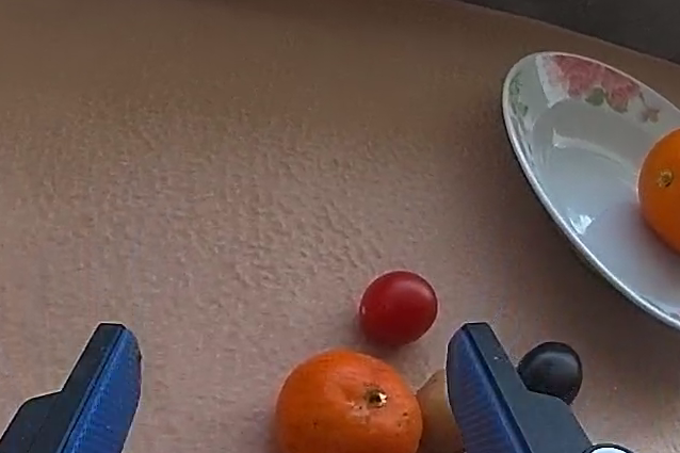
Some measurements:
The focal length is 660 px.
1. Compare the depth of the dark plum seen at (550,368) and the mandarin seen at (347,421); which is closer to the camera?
mandarin
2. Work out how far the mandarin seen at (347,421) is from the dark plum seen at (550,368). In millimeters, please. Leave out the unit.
87
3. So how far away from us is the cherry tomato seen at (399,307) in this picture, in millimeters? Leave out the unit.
202
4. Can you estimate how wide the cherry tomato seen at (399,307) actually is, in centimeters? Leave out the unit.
3
